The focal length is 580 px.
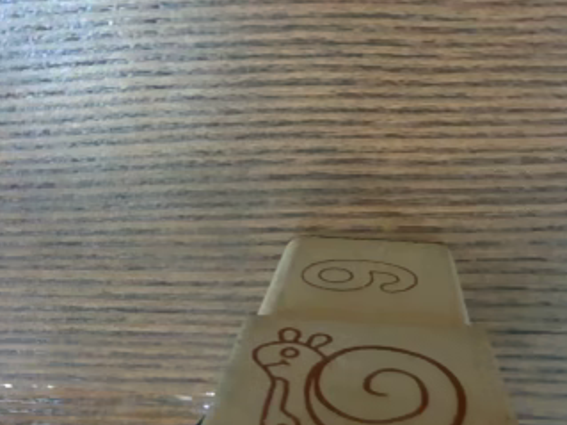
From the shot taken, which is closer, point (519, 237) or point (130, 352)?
point (519, 237)

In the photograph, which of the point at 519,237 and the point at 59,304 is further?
the point at 59,304

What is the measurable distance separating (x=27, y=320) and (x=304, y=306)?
71mm

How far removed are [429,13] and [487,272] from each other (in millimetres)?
47

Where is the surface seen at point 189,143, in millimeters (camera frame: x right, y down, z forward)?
(-17, -13, 107)

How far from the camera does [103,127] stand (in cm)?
10.9

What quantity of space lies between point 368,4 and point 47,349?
3.75 inches

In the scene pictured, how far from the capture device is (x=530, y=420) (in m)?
0.11

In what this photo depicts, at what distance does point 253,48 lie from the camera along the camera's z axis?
0.10 metres

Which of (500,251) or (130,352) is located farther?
(130,352)

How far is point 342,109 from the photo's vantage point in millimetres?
100

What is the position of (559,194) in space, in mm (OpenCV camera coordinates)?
(48, -3, 96)

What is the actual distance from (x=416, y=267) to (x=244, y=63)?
1.80 inches

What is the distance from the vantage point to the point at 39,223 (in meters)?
0.12

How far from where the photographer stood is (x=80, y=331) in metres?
0.12

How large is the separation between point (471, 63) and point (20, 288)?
98mm

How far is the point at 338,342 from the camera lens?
0.07 m

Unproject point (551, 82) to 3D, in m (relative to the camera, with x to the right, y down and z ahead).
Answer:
(0.045, -0.022, 0.090)

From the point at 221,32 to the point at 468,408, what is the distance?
0.235 feet

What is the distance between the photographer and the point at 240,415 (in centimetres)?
6.3

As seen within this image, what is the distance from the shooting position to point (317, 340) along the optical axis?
72 mm
